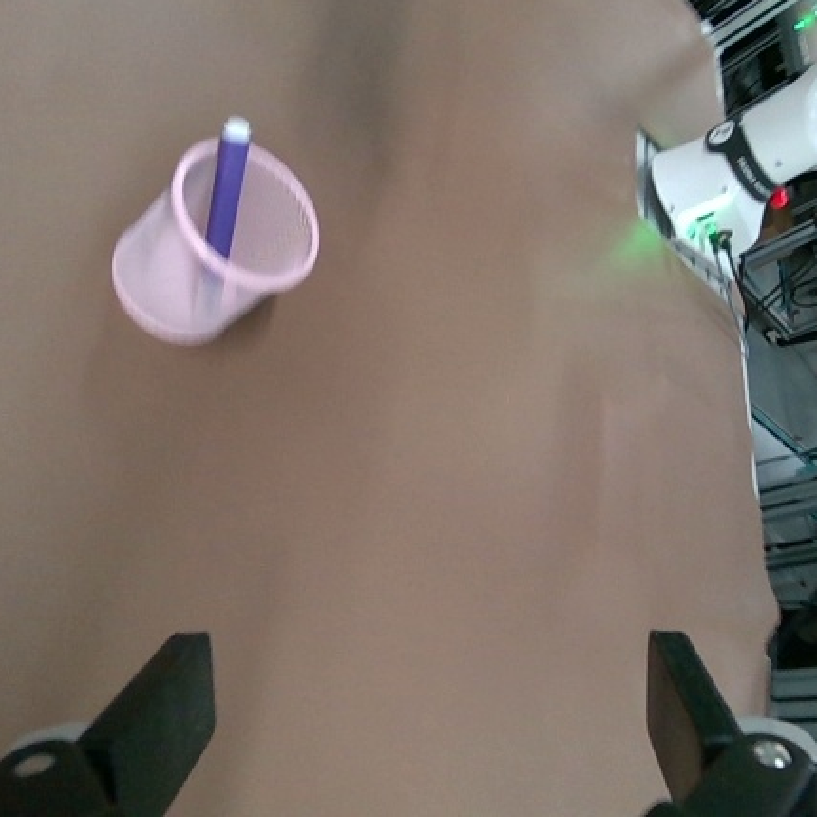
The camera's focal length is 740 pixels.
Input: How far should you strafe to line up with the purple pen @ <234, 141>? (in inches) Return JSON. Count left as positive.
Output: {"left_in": 4.9}
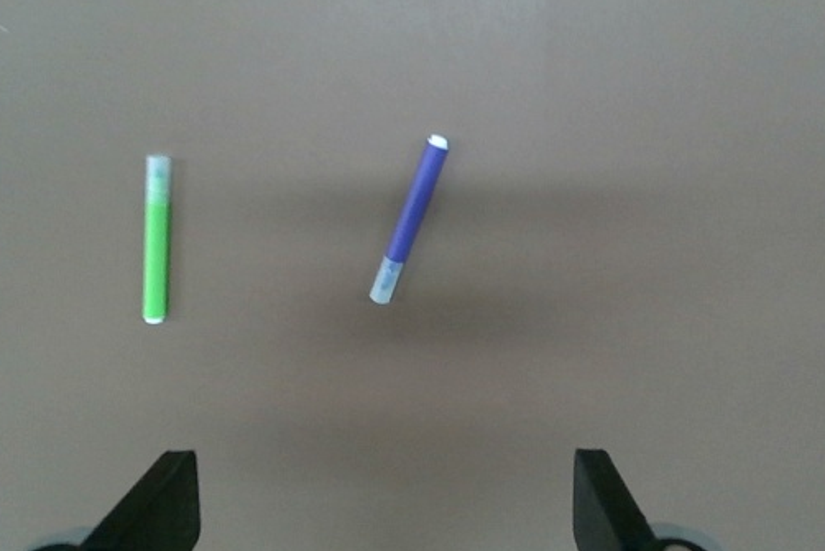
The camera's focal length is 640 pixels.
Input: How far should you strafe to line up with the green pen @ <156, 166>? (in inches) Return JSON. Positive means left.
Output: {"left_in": 7.5}
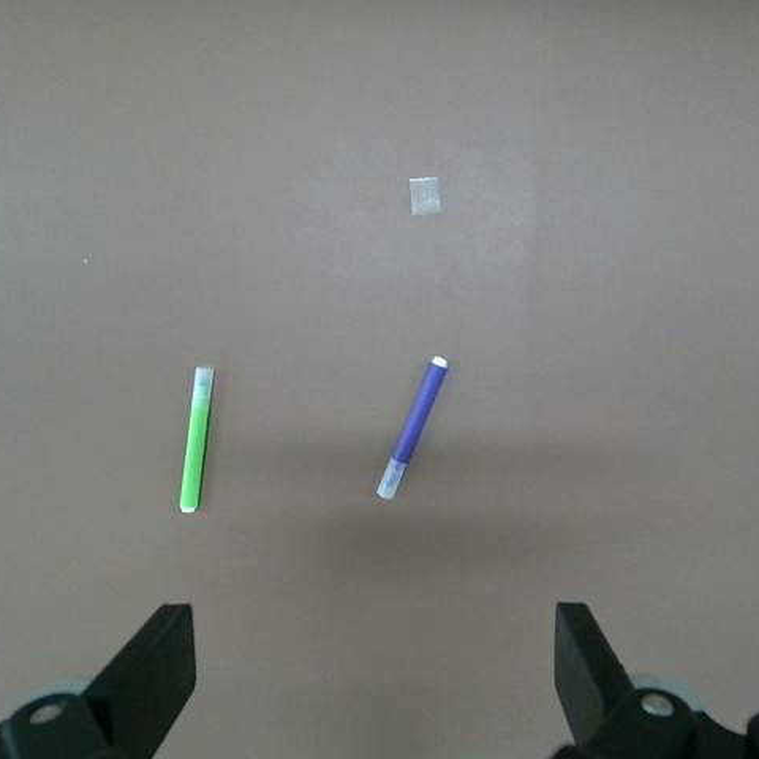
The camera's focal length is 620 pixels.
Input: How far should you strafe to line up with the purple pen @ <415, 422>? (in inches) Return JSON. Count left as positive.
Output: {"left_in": -0.4}
